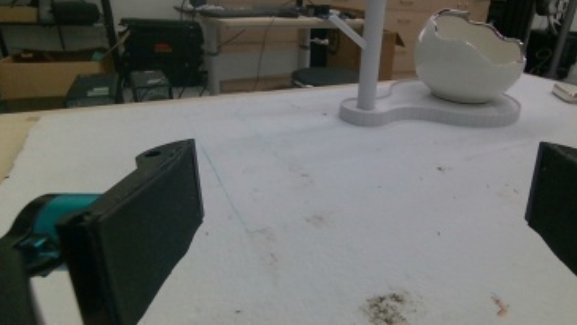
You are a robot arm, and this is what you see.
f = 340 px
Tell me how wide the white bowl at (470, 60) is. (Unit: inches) 4.9 inches
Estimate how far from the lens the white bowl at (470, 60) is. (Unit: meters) 0.386 meters
